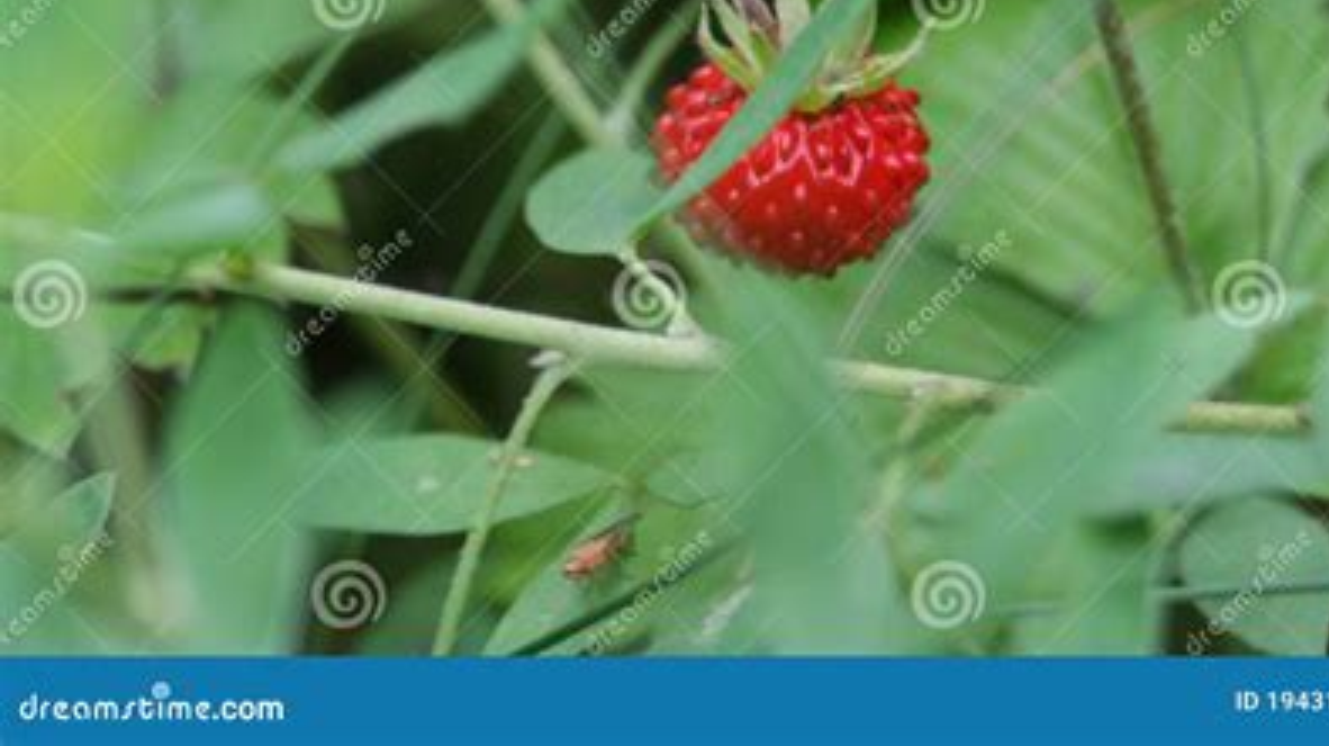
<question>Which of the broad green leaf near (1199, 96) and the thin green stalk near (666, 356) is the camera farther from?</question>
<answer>The broad green leaf.</answer>
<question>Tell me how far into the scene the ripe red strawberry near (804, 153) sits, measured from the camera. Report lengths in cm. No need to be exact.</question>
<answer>19 centimetres.</answer>
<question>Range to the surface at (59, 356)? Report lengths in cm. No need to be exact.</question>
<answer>19 centimetres.</answer>
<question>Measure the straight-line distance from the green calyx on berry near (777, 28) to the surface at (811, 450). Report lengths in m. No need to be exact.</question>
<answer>0.04 metres.</answer>
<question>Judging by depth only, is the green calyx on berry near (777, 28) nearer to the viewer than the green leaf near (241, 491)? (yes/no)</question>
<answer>No.</answer>
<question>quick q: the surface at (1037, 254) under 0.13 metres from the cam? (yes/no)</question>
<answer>No.</answer>
